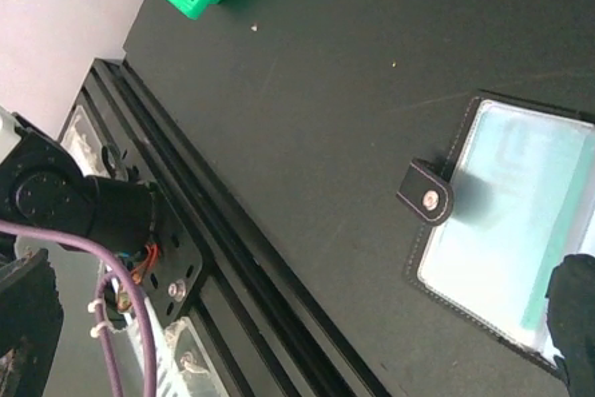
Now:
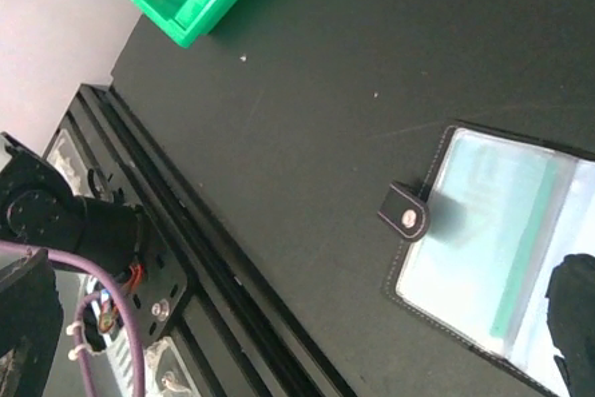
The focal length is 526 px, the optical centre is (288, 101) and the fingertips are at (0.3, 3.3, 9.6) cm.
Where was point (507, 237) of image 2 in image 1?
[540, 219]
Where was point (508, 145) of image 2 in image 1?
[541, 118]
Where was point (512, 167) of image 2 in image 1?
[545, 144]
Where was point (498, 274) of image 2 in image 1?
[529, 260]
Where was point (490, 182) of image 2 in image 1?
[520, 160]
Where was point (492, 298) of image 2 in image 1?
[523, 287]
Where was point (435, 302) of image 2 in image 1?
[460, 289]
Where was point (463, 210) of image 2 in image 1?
[490, 190]
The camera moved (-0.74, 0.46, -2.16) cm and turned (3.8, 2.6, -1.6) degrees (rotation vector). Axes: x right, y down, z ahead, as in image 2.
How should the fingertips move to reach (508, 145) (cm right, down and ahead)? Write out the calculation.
In image 1: (541, 118)
Lens distortion: small
Without the rotation = (541, 118) rotated by (-3.8, -2.6, 1.6) degrees = (512, 159)
Parallax in y = 159 - 145 = 14 px
Pixels from centre = 159 - 101 = 58 px
Depth = (focal length · move down - pixels from centre · move ahead) / parallax = (526 · 0.46 - 58 · (-2.16)) / 14 = (241.96 - (-125.28)) / 14 = 367.24 / 14 = 26.2 cm
Right of the camera = (x - centre x) · depth / focal length = (508 - 288) · 26.2 / 526 = 11.0 cm
Down from the camera = (y - centre y) · depth / focal length = (145 - 101) · 26.2 / 526 = 2.2 cm
Offset = (right, down, depth) - fingertips = (11.0, 2.2, 26.2) - (0.3, 3.3, 9.6) = (10.7, -1.1, 16.6) cm
Between the fingers? no
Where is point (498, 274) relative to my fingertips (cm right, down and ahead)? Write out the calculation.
In image 1: (529, 260)
Lens distortion: small
Without the rotation = (529, 260) rotated by (-3.8, -2.6, 1.6) degrees = (501, 302)
Parallax in y = 302 - 274 = 28 px
Pixels from centre = 302 - 101 = 201 px
Depth = (focal length · move down - pixels from centre · move ahead) / parallax = (526 · 0.46 - 201 · (-2.16)) / 28 = (241.96 - (-434.16)) / 28 = 676.12 / 28 = 24.1 cm
Right of the camera = (x - centre x) · depth / focal length = (498 - 288) · 24.1 / 526 = 9.6 cm
Down from the camera = (y - centre y) · depth / focal length = (274 - 101) · 24.1 / 526 = 7.9 cm
Offset = (right, down, depth) - fingertips = (9.6, 7.9, 24.1) - (0.3, 3.3, 9.6) = (9.3, 4.6, 14.5) cm
Between the fingers? no
